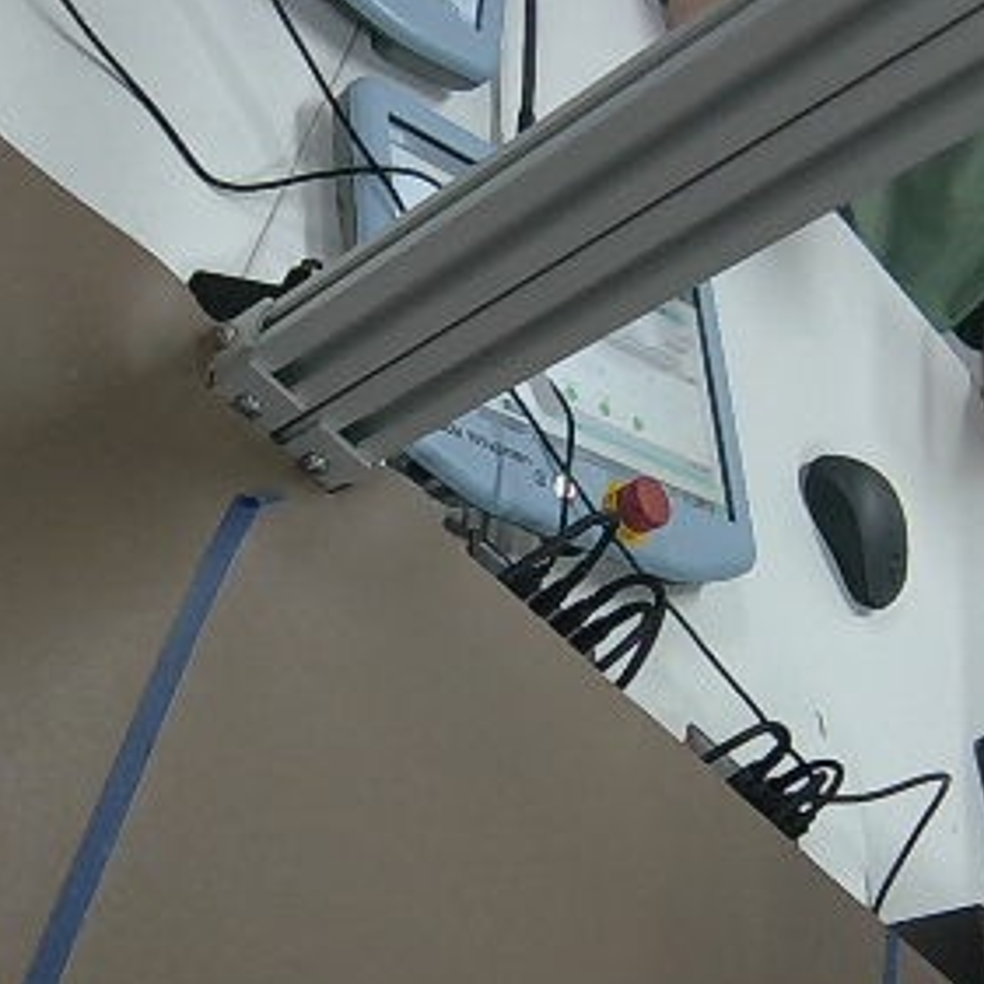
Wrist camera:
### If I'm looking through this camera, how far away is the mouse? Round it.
around 106 cm

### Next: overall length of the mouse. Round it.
around 10 cm

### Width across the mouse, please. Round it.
around 6 cm

